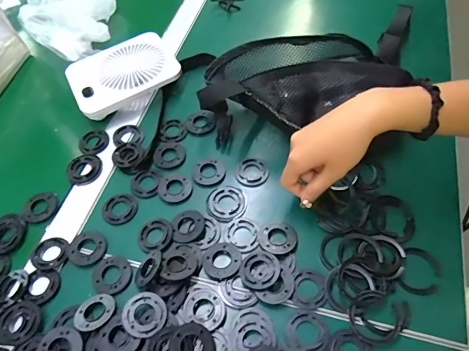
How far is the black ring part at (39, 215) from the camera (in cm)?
48.9
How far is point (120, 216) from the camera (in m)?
0.480
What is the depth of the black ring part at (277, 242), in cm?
43.9
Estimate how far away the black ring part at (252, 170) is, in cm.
49.9
